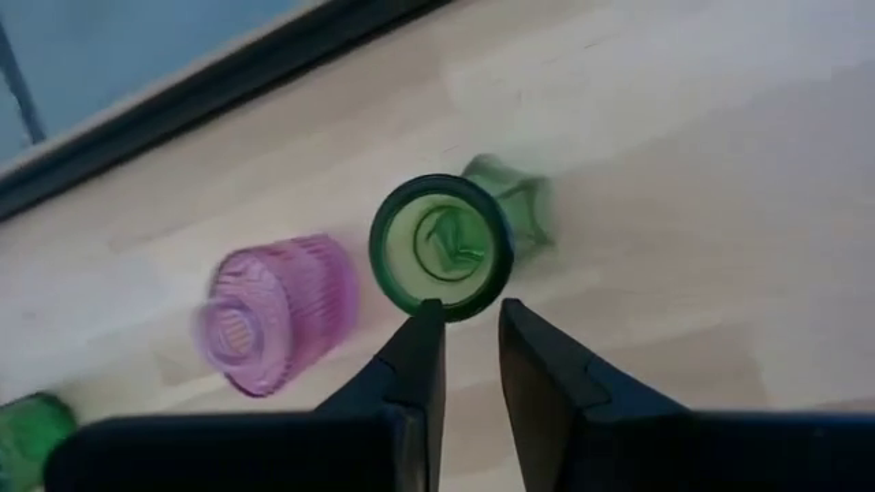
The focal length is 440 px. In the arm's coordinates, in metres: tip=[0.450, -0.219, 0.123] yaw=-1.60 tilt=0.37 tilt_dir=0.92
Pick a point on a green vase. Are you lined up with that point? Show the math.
Green vase: at (457, 226)
Where the gripper would land: (529, 246)
Gap right in the image ≈ -0.008 m
Gap up in the image ≈ 0.022 m
Image right, in the arm's axes = (cos(yaw), sin(yaw)) = (cos(-1.60), sin(-1.60)) = (-0.029, -1.000)
Image up, in the arm's axes = (-sin(yaw), cos(yaw)) = (1.000, -0.029)
Move = gap right × image right + gap up × image up = -0.008 × (-0.029, -1.000) + 0.022 × (1.000, -0.029) = (0.022, 0.007) m
New position = tip + move = (0.450, -0.219) + (0.022, 0.007) = (0.472, -0.212) m
Distance to move = √(0.022² + 0.007²) = 0.023 m
Lined up (within 0.02 m)? 0.023 ≥ 0.02, so no
